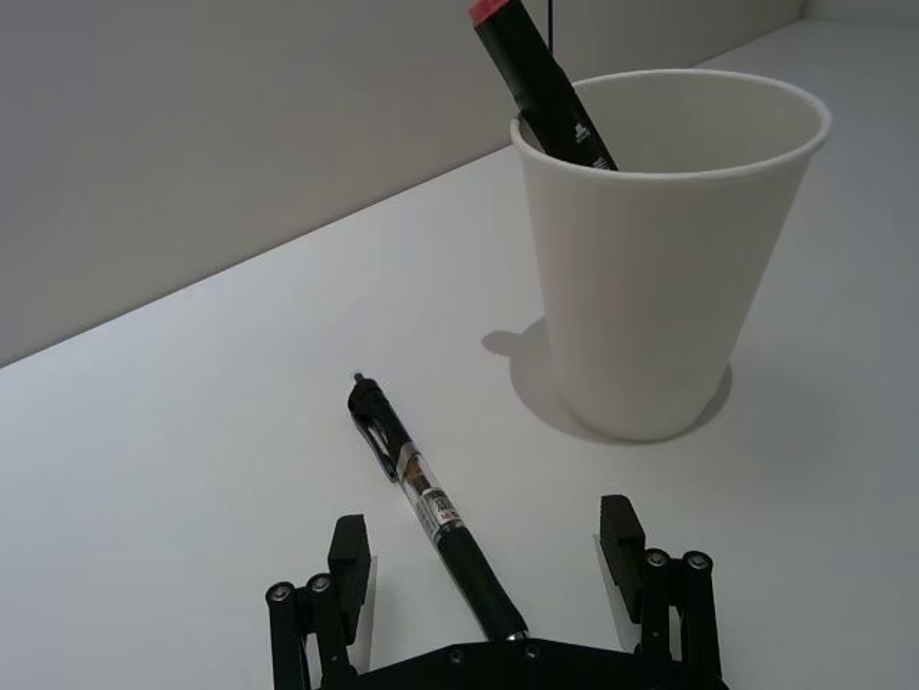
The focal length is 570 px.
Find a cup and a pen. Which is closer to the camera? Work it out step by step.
Cup: pixel (655, 247), depth ≈ 16.3 cm
Pen: pixel (378, 423), depth ≈ 25.2 cm
Depths: 16.3 < 25.2
Closer to the camera: cup
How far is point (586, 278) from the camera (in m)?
0.19
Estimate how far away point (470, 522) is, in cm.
22.3
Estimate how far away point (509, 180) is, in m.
0.43
